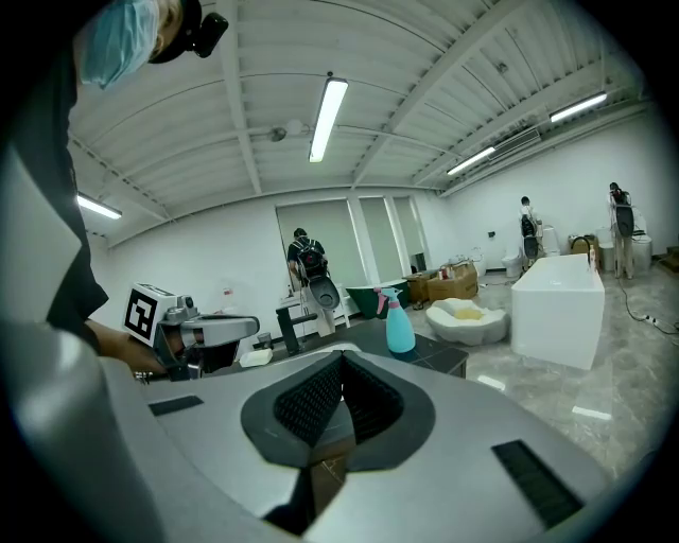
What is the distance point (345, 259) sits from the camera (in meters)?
3.340

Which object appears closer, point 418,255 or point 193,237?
point 193,237

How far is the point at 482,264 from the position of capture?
345.9 centimetres

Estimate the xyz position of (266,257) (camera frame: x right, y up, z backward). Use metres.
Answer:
(-1.378, 0.278, -2.805)

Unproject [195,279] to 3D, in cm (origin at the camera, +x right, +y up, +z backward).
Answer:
(-266.5, -13.4, -234.0)

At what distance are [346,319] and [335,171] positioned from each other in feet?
9.269

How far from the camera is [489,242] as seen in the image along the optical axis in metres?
3.377

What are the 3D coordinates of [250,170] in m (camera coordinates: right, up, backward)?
(-1.295, 1.467, -1.893)

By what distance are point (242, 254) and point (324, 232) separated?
1.635 meters

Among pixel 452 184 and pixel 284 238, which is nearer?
pixel 284 238

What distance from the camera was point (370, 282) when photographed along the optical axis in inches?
134.45

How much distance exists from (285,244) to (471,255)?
4677mm

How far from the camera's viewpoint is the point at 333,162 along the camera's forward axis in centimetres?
256.9

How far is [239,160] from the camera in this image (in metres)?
1.848

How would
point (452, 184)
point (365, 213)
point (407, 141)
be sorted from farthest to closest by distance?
point (452, 184)
point (365, 213)
point (407, 141)

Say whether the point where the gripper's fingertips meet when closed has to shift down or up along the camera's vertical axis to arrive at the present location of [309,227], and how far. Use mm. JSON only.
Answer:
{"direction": "up", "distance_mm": 952}

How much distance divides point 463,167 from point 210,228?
5.279m

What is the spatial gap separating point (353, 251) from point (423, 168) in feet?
8.887

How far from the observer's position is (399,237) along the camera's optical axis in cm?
368.2

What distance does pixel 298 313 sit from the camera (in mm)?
2490

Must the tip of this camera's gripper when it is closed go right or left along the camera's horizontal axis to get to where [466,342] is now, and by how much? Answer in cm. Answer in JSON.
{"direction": "right", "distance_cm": 122.0}

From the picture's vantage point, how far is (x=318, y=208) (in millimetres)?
3195

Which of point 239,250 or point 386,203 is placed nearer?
point 239,250

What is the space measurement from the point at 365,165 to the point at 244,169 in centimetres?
206.7

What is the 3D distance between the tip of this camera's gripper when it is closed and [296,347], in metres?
0.571

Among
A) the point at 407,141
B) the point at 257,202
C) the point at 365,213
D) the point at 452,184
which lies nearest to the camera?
the point at 407,141

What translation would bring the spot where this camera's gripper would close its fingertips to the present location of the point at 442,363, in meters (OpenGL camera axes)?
(0.254, -0.168, -0.213)
